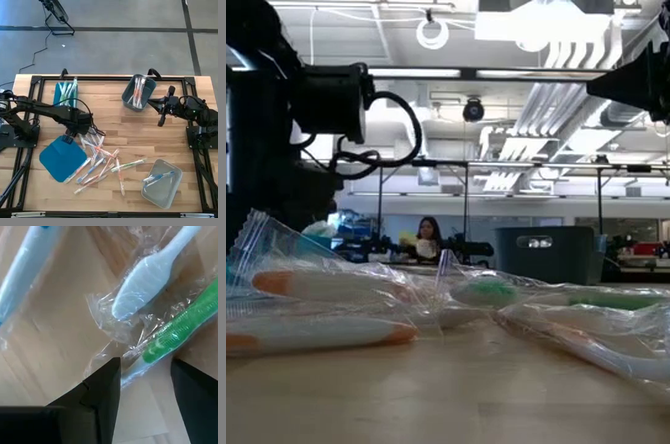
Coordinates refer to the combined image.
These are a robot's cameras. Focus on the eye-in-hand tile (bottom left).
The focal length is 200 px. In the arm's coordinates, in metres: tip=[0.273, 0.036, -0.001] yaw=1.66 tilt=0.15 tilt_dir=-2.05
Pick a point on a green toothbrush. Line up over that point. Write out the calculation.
Green toothbrush: pixel (196, 311)
Spot straight below the gripper: (149, 370)
Gap right in the image ≈ 0.020 m
Gap up in the image ≈ 0.035 m
Image right, in the arm's axes = (cos(yaw), sin(yaw)) = (cos(1.66), sin(1.66)) = (-0.089, 0.996)
Image up, in the arm's axes = (-sin(yaw), cos(yaw)) = (-0.996, -0.089)
Move = gap right * image right + gap up * image up = 0.020 * (-0.089, 0.996) + 0.035 * (-0.996, -0.089) = (-0.037, 0.017) m
New position = tip + move = (0.273, 0.036) + (-0.037, 0.017) = (0.236, 0.053) m
Distance to move = sqrt((-0.037)^2 + 0.017^2) = 0.041 m
Lined up to begin with (within 0.02 m)? 0.041 >= 0.02, so no
